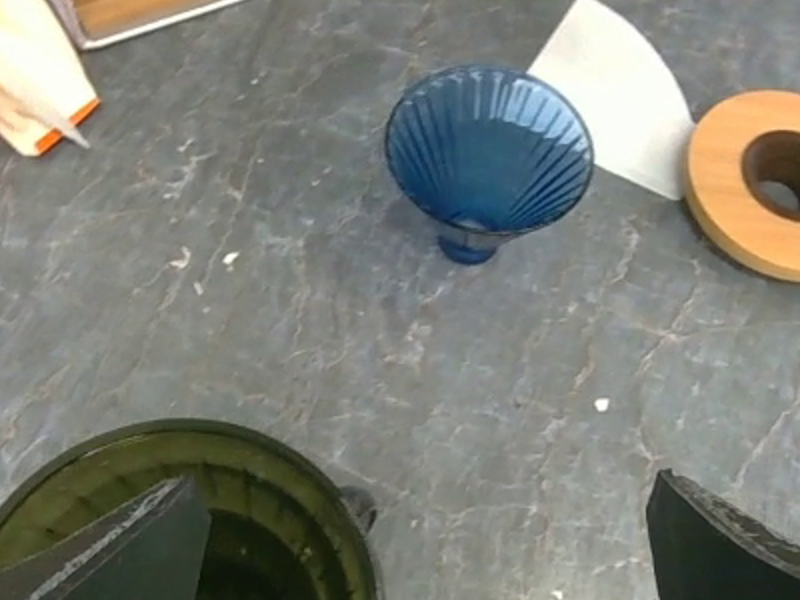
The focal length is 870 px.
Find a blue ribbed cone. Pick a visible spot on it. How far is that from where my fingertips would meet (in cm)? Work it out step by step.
Where the fingertips would meet: at (425, 498), depth ≈ 14.9 cm
Blue ribbed cone: at (489, 147), depth ≈ 42.7 cm
Ahead = object depth - fingertip depth = 42.7 - 14.9 = 27.8 cm
Right of the fingertips ≈ 2.8 cm
Down from the fingertips ≈ -13.9 cm
Distance = √(ahead² + right² + down²) = √(27.8² + 2.8² + (-13.9)²) = 31.2 cm
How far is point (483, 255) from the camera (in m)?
0.453
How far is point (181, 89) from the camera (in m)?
0.486
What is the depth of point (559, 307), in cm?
45.4
